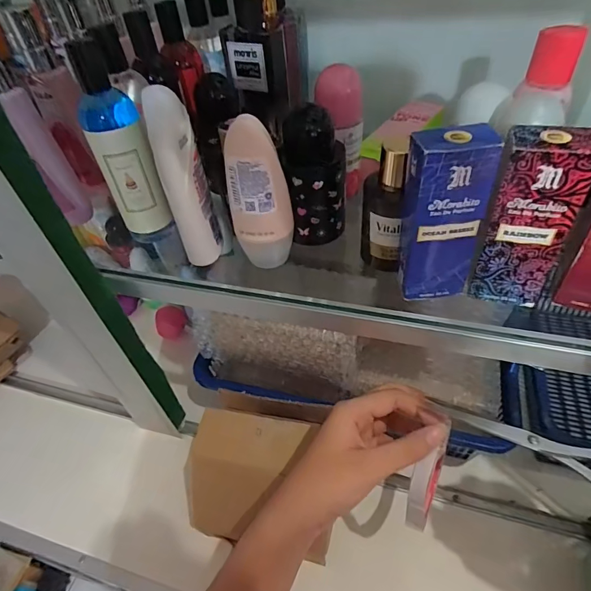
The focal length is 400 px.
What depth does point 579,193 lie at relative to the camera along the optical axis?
0.664 feet

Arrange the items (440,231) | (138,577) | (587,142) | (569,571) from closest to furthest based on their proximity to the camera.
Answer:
1. (587,142)
2. (440,231)
3. (569,571)
4. (138,577)

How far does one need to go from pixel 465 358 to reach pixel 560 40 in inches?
11.09

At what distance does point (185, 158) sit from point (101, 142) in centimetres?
7.5

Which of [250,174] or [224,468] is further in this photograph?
[224,468]

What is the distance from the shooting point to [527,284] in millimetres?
250

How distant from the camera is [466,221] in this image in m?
0.231

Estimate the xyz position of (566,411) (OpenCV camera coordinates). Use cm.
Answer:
(25.3, 10.8, 36.9)

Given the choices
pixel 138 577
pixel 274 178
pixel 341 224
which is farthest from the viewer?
pixel 138 577

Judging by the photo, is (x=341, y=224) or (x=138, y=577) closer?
(x=341, y=224)

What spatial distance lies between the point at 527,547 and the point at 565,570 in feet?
0.103

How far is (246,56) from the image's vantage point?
378 millimetres

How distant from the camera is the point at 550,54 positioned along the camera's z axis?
0.254m

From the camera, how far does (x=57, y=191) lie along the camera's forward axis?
34.9 cm

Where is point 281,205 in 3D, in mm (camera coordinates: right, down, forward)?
(-10, -62, 274)

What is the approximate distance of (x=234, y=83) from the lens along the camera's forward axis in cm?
39.4

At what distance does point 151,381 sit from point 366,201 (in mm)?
295

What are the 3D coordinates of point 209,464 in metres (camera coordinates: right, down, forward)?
(-0.079, 0.154, 0.362)

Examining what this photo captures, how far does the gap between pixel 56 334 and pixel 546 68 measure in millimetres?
678

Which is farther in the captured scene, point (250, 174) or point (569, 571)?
point (569, 571)

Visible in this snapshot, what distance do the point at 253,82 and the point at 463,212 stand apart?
0.873 ft

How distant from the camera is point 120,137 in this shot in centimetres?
28.6

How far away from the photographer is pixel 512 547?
0.380 meters
